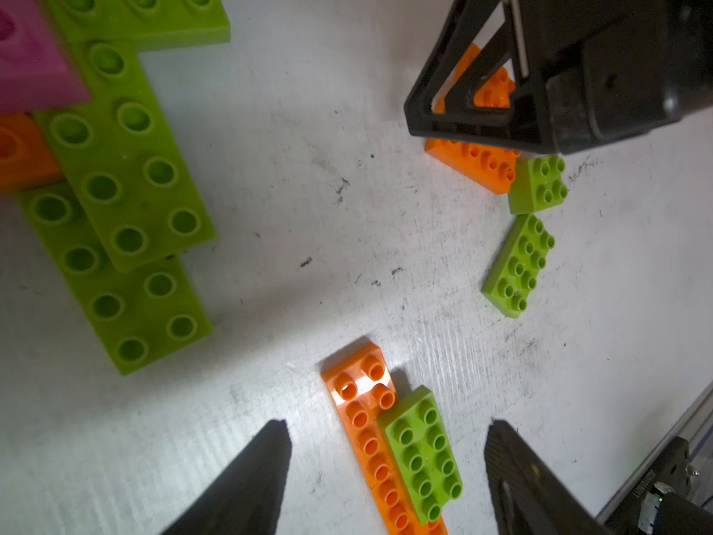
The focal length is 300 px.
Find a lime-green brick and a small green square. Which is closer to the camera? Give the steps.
Lime-green brick: pixel (409, 424), depth ≈ 15.4 cm
Small green square: pixel (537, 192), depth ≈ 19.2 cm
Compare the depths: 15.4 < 19.2
Closer: lime-green brick
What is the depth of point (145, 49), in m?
0.10
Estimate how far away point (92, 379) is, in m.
0.11
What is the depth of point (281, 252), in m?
0.14
